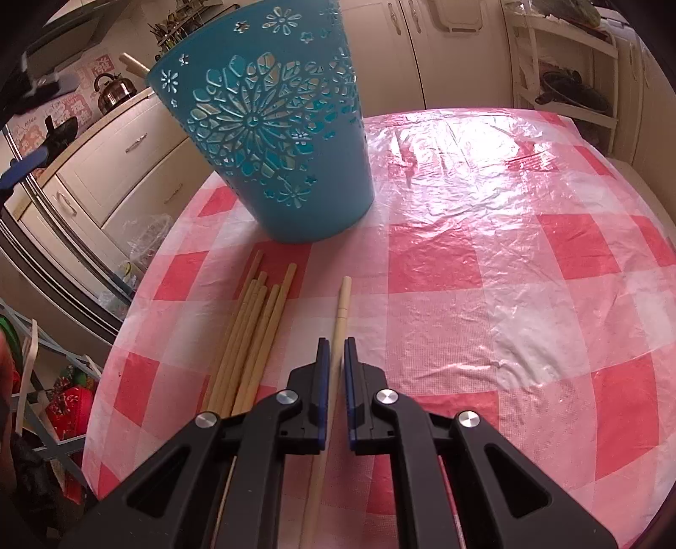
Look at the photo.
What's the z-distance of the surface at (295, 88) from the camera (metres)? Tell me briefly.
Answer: The camera sees the surface at (295, 88) at a depth of 0.103 metres.
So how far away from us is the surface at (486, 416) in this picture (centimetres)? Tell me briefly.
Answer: The surface at (486, 416) has a depth from the camera of 8.8 centimetres.
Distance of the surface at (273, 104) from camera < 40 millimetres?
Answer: No
